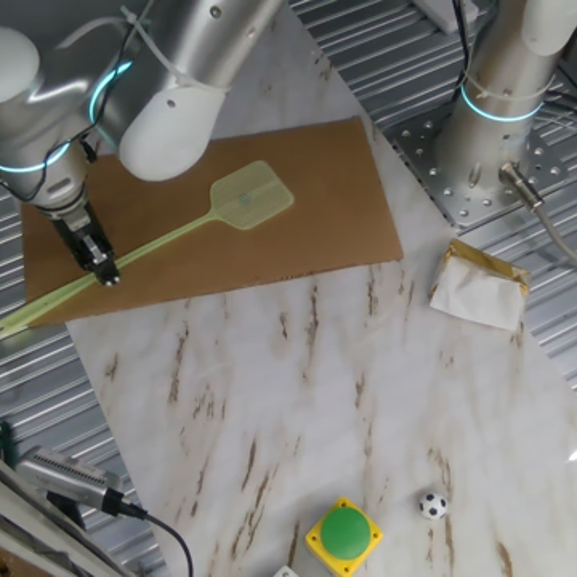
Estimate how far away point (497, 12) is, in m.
0.962
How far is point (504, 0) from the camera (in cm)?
93.1
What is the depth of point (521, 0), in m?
0.899
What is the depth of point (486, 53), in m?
1.010
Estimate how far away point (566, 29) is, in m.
0.955
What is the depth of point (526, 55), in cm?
97.5
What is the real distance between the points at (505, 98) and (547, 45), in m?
0.102
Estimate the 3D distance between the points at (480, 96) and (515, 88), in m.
0.056
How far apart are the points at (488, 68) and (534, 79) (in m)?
0.066
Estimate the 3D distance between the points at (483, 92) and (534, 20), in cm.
16.1
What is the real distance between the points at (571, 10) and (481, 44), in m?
0.132
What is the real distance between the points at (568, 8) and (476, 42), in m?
0.146
